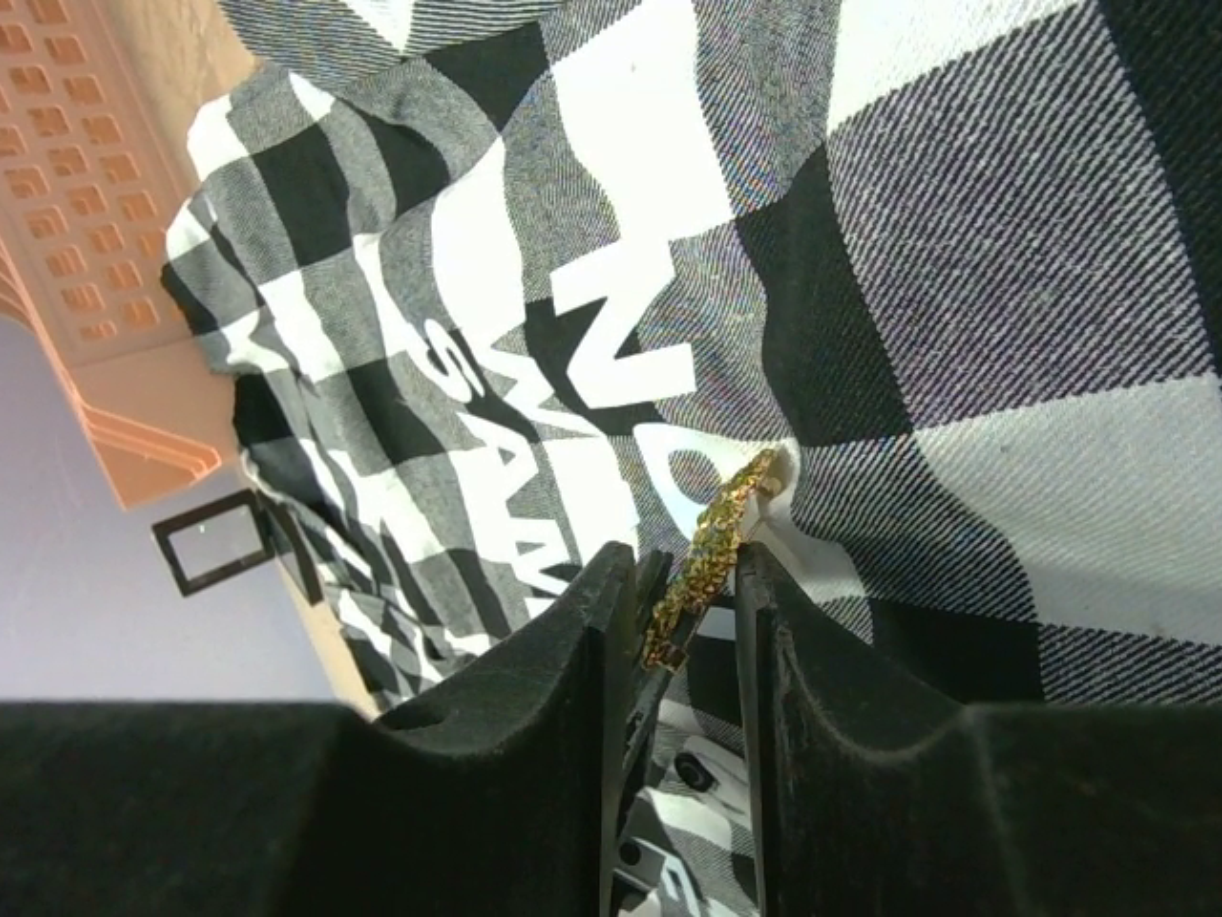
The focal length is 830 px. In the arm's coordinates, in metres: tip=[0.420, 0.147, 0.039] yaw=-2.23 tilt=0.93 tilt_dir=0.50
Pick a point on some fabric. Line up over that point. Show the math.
Fabric: pixel (1037, 253)
Where the gripper would land: (717, 539)
Offset right in the image ≈ 0.044 m
Offset up in the image ≈ 0.064 m
Image right, in the arm's axes = (cos(yaw), sin(yaw)) = (cos(-2.23), sin(-2.23)) = (-0.612, -0.790)
Image up, in the arm's axes = (-sin(yaw), cos(yaw)) = (0.790, -0.612)
Move = offset right × image right + offset up × image up = 0.044 × (-0.612, -0.790) + 0.064 × (0.790, -0.612) = (0.024, -0.074) m
New position = tip + move = (0.420, 0.147) + (0.024, -0.074) = (0.444, 0.073) m
Distance to move = √(0.024² + (-0.074)²) = 0.078 m
Already lined up (within 0.02 m)? 0.078 ≥ 0.02, so no
